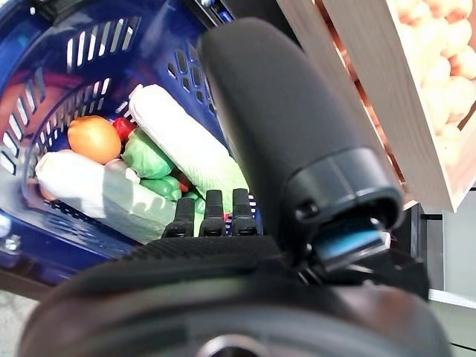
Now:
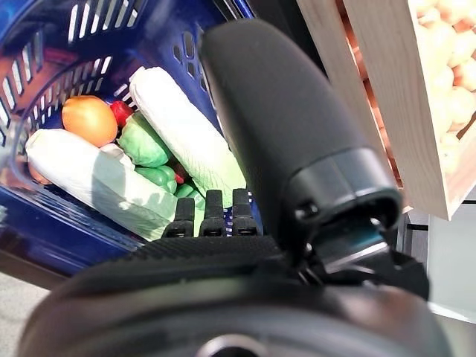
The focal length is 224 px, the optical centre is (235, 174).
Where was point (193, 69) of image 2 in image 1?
[187, 83]
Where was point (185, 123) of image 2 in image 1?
[184, 135]
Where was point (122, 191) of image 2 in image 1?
[128, 205]
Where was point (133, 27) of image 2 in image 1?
[127, 50]
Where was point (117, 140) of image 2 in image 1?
[121, 155]
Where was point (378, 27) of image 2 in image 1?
[363, 30]
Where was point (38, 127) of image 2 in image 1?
[46, 150]
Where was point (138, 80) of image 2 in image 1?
[136, 98]
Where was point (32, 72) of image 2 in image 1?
[36, 103]
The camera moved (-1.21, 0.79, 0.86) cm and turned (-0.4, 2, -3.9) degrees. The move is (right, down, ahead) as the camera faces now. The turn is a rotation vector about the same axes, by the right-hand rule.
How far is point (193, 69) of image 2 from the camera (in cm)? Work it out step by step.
Match in image 1: (187, 83)
Lens distortion: small
With the camera's turn undone = (187, 83) rotated by (0.4, -2, 3.9) degrees = (185, 77)
Disparity in x = 185 - 193 = -8 px, too small to triangulate
Depth ≈ 32.8 cm
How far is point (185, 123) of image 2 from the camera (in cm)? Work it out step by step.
Match in image 1: (184, 135)
Lens distortion: small
With the camera's turn undone = (184, 135) rotated by (0.4, -2, 3.9) degrees = (179, 129)
Disparity in x = 179 - 185 = -6 px, too small to triangulate
Depth ≈ 34.4 cm
